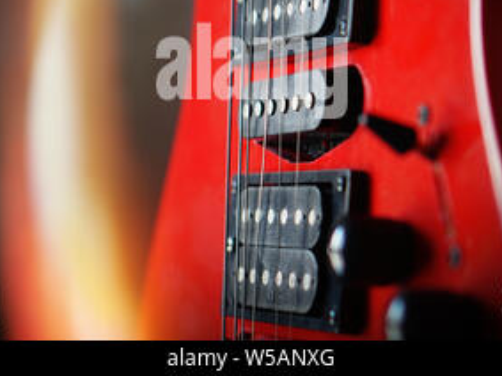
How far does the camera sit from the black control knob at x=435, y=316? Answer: About 33.5 centimeters.
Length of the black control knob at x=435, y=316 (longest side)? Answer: About 2.4 centimeters.
